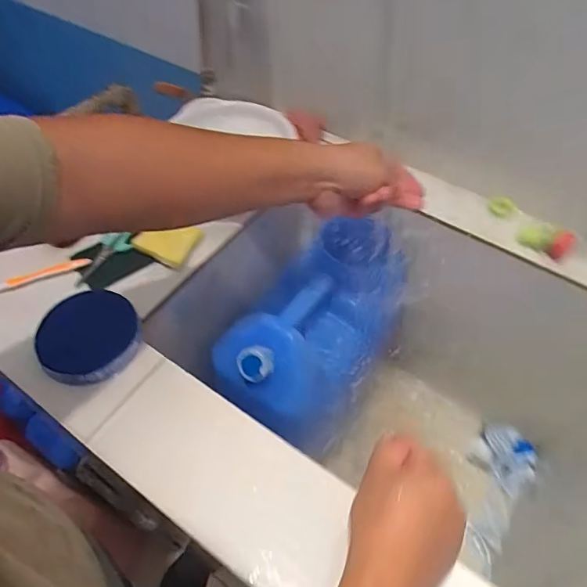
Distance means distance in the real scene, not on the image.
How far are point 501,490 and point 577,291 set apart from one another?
42.9 cm

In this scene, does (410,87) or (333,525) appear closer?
(333,525)

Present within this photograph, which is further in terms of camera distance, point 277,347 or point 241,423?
point 277,347

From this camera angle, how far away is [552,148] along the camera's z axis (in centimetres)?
70.9

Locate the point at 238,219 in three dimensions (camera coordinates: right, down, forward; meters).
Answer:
(-0.082, -0.110, 0.712)

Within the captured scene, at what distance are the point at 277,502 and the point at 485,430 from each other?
58.5 centimetres

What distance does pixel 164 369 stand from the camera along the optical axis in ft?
1.903

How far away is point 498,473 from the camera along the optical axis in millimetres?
896

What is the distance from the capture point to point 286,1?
68.8cm

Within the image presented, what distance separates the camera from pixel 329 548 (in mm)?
452

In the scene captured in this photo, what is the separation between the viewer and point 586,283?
0.651 meters

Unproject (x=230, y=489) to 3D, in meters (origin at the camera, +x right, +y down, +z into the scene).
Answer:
(-0.065, 0.201, 0.493)

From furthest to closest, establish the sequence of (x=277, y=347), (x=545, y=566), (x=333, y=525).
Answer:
(x=545, y=566) > (x=277, y=347) > (x=333, y=525)

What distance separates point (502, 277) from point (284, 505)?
0.441 m

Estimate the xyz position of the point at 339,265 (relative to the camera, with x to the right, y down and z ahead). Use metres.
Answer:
(0.063, -0.038, 0.659)

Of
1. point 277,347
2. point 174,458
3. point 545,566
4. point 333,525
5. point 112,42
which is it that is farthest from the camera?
point 112,42

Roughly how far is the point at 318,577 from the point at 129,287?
0.431 m

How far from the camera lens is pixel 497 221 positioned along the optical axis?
708 millimetres

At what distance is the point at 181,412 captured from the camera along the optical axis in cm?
54.9

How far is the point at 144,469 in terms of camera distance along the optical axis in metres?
0.507

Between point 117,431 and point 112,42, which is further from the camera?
point 112,42

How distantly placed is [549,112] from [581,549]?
0.639 m

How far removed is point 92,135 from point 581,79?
20.88 inches
